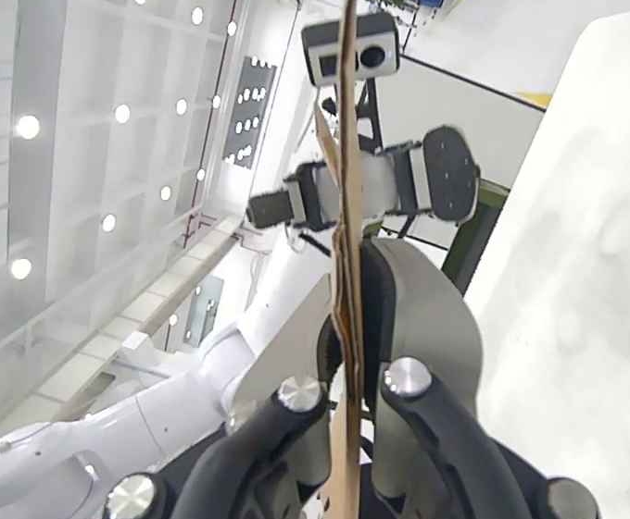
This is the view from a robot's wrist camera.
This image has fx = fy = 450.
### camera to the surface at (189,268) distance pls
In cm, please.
Approx. 670.4 centimeters

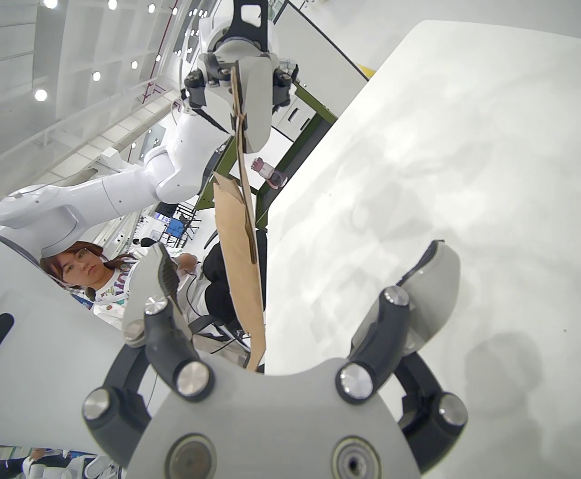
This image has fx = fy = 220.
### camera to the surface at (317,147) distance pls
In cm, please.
Approx. 57.3 centimeters

